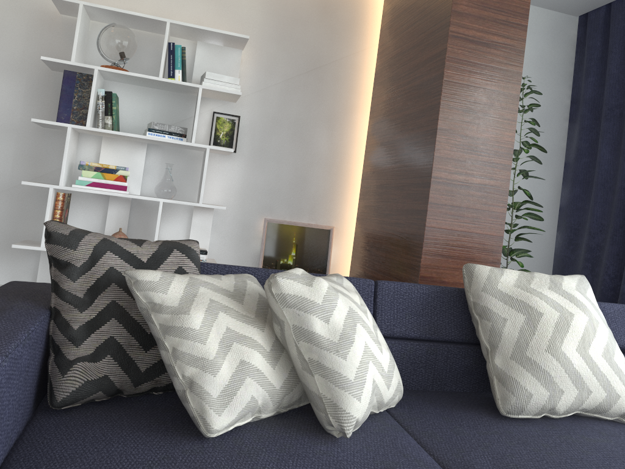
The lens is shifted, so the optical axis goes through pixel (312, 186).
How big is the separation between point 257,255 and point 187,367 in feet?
8.49

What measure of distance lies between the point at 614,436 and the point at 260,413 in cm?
91

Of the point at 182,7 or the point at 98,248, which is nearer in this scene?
the point at 98,248

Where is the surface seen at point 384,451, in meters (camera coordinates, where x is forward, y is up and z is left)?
(1.14, -0.56, -0.15)

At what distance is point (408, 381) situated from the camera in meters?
1.61

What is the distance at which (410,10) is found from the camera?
10.8ft

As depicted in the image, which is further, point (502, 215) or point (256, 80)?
point (256, 80)

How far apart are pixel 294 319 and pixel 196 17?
2849 mm

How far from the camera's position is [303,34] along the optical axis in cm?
377

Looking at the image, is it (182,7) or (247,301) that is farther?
(182,7)

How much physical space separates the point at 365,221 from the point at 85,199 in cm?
180

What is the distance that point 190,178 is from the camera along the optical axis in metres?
3.57

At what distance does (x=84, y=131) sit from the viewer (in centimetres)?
325

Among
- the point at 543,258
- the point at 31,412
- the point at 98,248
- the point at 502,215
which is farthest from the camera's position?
the point at 543,258

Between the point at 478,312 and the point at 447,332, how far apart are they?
140 millimetres

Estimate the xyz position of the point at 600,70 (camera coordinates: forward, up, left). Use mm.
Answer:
(3954, 849, -2111)

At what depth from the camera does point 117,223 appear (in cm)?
342

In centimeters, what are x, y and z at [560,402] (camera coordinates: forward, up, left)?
(142, -57, -65)

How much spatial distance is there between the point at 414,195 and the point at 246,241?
1294 mm

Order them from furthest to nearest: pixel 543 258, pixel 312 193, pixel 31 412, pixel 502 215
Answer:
pixel 543 258 > pixel 312 193 > pixel 502 215 > pixel 31 412

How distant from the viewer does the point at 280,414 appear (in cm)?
124

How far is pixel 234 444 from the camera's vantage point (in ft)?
3.42

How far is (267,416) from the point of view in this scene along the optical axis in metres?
1.18
